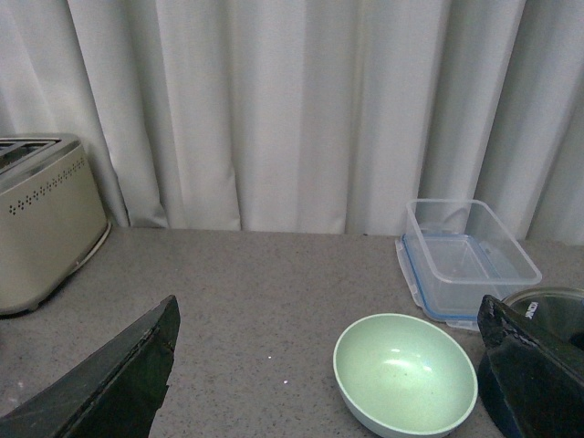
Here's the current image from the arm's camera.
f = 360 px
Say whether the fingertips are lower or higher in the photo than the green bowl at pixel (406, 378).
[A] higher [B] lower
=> A
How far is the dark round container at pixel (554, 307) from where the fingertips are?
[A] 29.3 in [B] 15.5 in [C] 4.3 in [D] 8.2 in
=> B
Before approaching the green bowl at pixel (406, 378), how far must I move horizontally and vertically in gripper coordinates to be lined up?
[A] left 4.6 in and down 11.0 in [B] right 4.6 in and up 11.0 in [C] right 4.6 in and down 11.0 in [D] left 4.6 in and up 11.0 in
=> C
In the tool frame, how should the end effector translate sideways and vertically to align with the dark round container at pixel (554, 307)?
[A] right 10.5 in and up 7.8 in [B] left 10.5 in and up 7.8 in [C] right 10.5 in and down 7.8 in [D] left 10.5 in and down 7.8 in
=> C
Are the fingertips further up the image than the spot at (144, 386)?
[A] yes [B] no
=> A
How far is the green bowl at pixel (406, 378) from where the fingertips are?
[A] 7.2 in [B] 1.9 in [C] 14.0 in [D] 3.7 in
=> C
